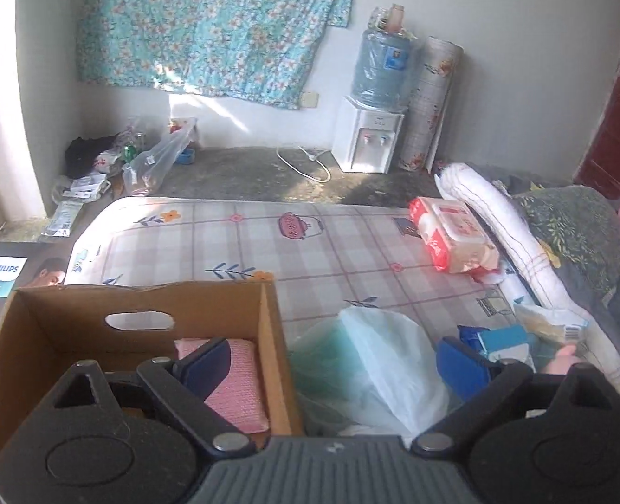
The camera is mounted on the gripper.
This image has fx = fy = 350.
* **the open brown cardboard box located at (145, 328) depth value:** 34 cm
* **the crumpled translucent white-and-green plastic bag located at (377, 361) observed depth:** 28 cm
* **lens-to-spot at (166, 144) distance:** 150 cm
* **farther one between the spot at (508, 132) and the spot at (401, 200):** the spot at (508, 132)
